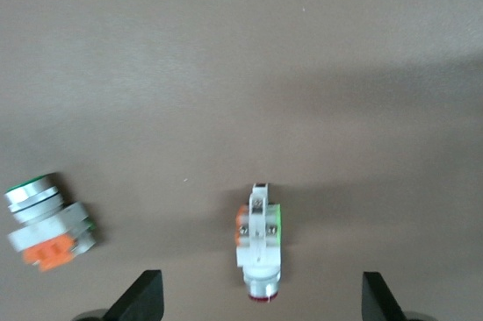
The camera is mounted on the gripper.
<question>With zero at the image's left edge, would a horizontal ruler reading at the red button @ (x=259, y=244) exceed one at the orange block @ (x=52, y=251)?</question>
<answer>yes</answer>
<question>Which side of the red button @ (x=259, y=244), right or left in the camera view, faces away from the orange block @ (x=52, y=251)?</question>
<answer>right</answer>
